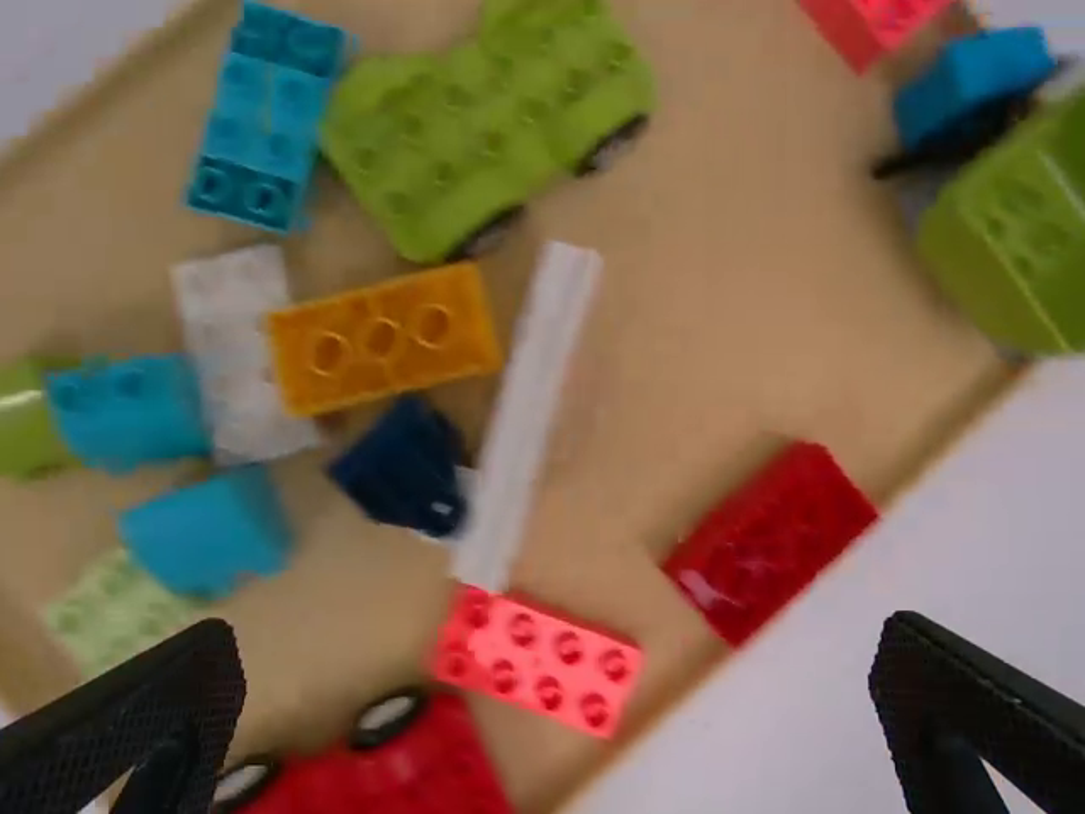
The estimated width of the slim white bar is 16 millimeters.
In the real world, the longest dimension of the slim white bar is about 96 millimeters.
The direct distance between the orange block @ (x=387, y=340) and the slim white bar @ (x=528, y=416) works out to 50 millimeters.
